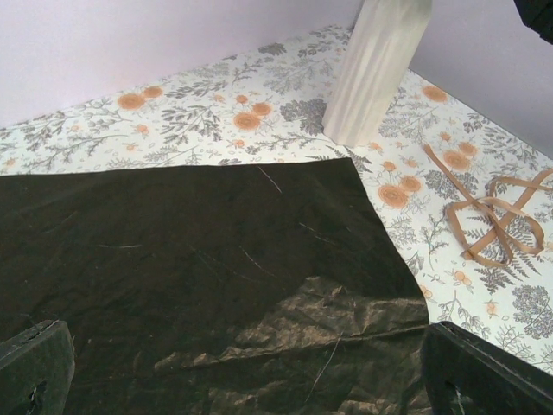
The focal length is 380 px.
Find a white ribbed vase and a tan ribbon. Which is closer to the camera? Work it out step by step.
White ribbed vase: pixel (393, 21), depth ≈ 41.1 cm
Tan ribbon: pixel (485, 203), depth ≈ 51.5 cm
Depths: 41.1 < 51.5
Closer: white ribbed vase
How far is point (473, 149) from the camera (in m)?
0.588
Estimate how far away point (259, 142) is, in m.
0.548
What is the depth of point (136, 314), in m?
0.370
